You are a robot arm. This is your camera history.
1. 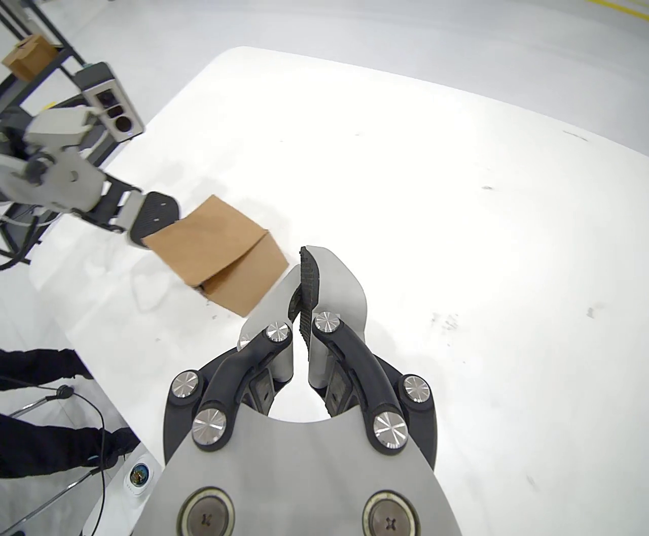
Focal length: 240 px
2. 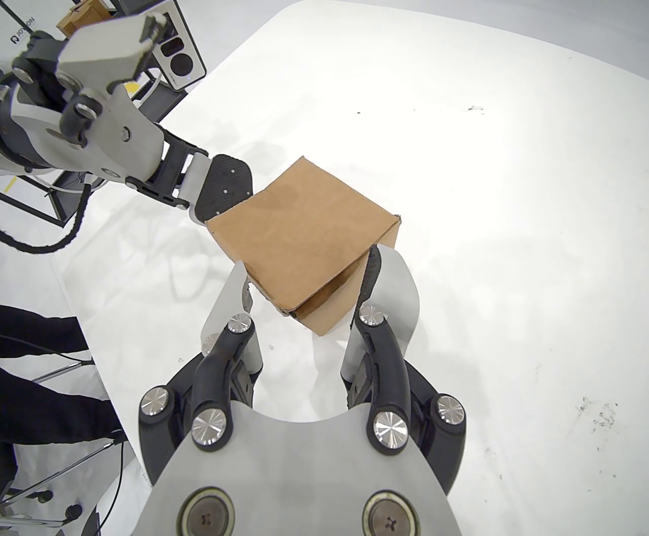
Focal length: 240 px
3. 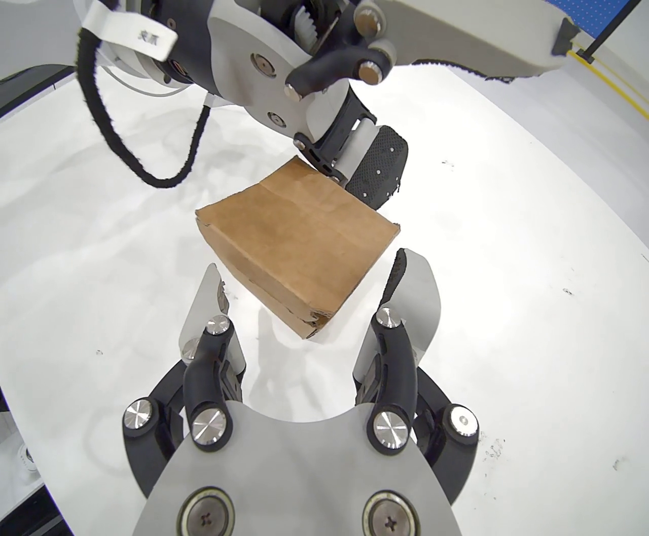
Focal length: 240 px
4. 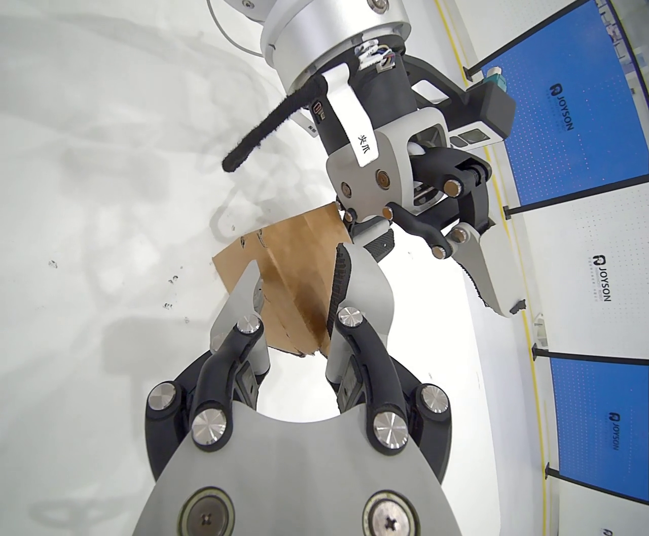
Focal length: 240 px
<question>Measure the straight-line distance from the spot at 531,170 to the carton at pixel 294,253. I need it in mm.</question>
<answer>The distance of the spot at 531,170 from the carton at pixel 294,253 is about 2811 millimetres.</answer>
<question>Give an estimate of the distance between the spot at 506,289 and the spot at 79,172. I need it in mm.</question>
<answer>Between the spot at 506,289 and the spot at 79,172, the distance is 278 millimetres.</answer>
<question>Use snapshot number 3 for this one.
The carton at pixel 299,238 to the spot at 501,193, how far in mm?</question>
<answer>distance from the carton at pixel 299,238 to the spot at 501,193 is roughly 256 millimetres</answer>
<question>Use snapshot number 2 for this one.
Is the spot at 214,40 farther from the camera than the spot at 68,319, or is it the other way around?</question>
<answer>Checking the spot at 214,40 against the spot at 68,319, the farther from the camera turns out to be the spot at 214,40.</answer>
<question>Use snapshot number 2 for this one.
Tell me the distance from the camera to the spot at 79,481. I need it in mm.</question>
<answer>The distance from the camera to the spot at 79,481 comes out to 839 millimetres.</answer>
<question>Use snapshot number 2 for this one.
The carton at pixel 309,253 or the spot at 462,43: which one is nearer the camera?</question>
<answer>Checking the carton at pixel 309,253 against the spot at 462,43, the one with less depth is the carton at pixel 309,253.</answer>
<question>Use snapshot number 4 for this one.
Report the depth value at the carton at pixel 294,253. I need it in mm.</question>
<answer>Looking through the camera, the carton at pixel 294,253 is about 148 millimetres away.</answer>
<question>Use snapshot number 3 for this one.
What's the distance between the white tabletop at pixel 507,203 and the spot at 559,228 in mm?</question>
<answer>The distance separating the white tabletop at pixel 507,203 and the spot at 559,228 is roughly 64 millimetres.</answer>
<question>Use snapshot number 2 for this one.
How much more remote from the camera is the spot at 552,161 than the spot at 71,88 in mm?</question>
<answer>From the viewpoint, the spot at 552,161 is farther than the spot at 71,88 by approximately 94 millimetres.</answer>
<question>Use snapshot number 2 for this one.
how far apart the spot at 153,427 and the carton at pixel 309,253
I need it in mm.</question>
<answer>distance from the spot at 153,427 to the carton at pixel 309,253 is roughly 85 millimetres</answer>
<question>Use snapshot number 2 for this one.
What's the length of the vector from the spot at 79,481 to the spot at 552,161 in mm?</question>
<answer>The Euclidean distance from the spot at 79,481 to the spot at 552,161 measures 1596 millimetres.</answer>
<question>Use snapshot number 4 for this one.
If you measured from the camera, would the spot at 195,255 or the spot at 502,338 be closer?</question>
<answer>In the comparison between the spot at 195,255 and the spot at 502,338, the closer to the camera is the spot at 195,255.</answer>
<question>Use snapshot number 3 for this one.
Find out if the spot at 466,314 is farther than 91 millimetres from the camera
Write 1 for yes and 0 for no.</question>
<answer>1</answer>
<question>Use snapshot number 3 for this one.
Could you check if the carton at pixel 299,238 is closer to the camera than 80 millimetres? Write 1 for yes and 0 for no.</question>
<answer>0</answer>
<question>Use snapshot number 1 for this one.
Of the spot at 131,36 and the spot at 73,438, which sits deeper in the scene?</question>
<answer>Of the two, the spot at 131,36 and the spot at 73,438, the farther is the spot at 131,36.</answer>
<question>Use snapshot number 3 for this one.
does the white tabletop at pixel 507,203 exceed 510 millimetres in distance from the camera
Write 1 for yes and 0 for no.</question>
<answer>0</answer>
